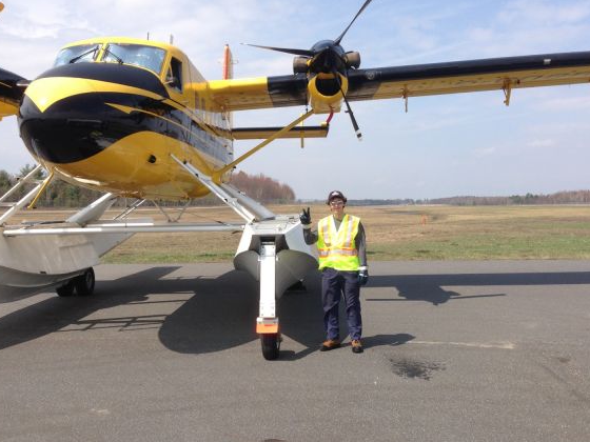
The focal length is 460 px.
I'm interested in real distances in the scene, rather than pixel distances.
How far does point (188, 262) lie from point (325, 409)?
10493 mm

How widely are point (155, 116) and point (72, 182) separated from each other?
1571 millimetres

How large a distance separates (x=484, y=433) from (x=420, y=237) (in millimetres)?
19566

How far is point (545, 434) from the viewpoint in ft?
10.8

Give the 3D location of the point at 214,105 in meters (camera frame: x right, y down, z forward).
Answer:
(-1.52, -2.17, 8.66)

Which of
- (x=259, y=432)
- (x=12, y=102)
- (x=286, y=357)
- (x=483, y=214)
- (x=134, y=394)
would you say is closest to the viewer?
(x=259, y=432)

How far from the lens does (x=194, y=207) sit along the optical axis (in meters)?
67.4

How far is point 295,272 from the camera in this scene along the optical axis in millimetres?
6257

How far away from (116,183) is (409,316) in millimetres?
4541

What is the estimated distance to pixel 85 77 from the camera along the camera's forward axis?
515 cm

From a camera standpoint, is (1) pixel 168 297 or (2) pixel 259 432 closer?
(2) pixel 259 432

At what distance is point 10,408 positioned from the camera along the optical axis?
12.4 ft

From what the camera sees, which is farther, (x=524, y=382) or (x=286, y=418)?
(x=524, y=382)

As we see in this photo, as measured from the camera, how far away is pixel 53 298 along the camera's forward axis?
8.57 metres

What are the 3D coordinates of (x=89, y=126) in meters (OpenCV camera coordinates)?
(-2.24, -1.03, 5.00)

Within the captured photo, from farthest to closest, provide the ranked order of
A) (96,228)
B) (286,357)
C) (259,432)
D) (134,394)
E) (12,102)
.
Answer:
(12,102) > (96,228) > (286,357) > (134,394) > (259,432)

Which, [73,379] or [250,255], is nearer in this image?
[73,379]

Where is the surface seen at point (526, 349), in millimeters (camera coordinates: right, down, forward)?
(2590, 1445, 5242)

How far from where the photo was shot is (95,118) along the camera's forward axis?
16.5 ft

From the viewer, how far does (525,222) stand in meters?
31.7

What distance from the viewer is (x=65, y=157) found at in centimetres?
516

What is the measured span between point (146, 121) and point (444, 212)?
5838 centimetres

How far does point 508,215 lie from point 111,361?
150 feet
